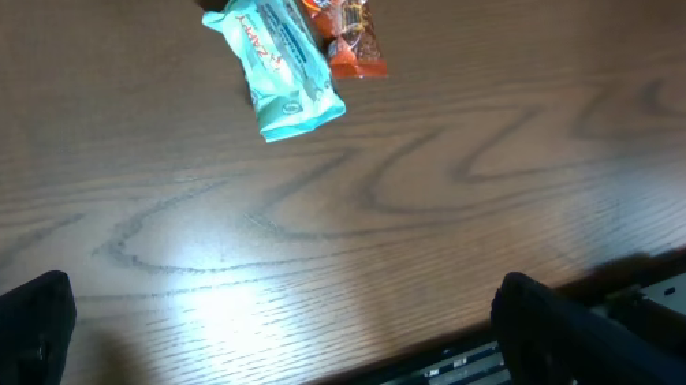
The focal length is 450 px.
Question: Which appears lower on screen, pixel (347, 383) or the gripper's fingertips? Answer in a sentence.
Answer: In the camera image, pixel (347, 383) appears lower than the gripper's fingertips.

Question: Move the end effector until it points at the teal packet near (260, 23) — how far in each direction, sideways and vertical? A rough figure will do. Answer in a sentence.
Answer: The gripper is lined up with the teal packet near (260, 23) once it moves 14 mm to the left and 11 mm up.

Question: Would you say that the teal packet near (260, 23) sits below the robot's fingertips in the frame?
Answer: No.

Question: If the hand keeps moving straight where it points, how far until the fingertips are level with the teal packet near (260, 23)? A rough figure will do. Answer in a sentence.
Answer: Ignoring sideways offset, the teal packet near (260, 23) is ahead of the fingertips along the gripper's axis by 235 mm.

